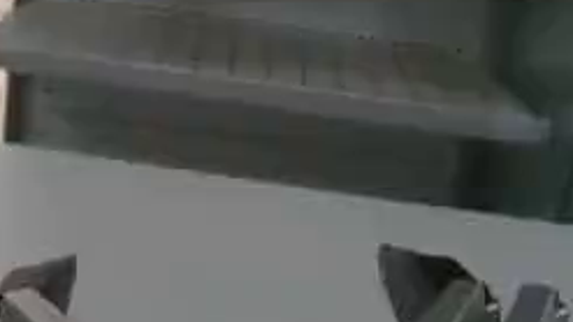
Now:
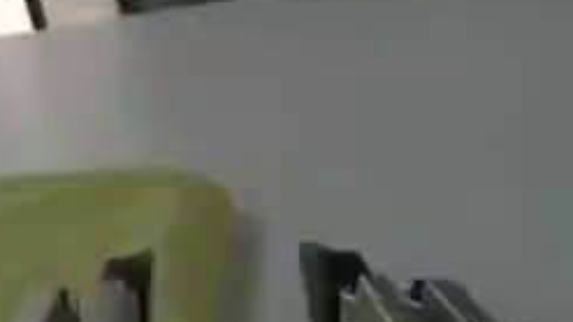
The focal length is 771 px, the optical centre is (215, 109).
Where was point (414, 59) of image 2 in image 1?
[241, 279]
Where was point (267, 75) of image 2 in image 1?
[101, 254]
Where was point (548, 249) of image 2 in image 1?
out of view
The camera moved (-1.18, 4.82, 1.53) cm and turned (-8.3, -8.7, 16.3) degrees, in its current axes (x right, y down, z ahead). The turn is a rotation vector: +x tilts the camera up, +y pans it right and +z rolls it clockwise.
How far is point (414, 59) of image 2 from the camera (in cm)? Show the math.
Match in image 1: (241, 279)
Lens distortion: small
Without the rotation = (241, 279) rotated by (8.3, 8.7, -16.3) degrees = (388, 138)
Disparity in y = 138 - 59 = 79 px
Pixels from centre = 138 - 109 = 29 px
Depth = (focal length × move down - pixels from centre × move ahead) / disparity = (771 × 4.82 - 29 × 1.53) / 79 = (3716.22 - 44.37) / 79 = 3671.85 / 79 = 46.5 cm
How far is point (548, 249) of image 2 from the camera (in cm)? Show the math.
Match in image 1: out of view, so can't triangulate
Depth ≈ 28.5 cm
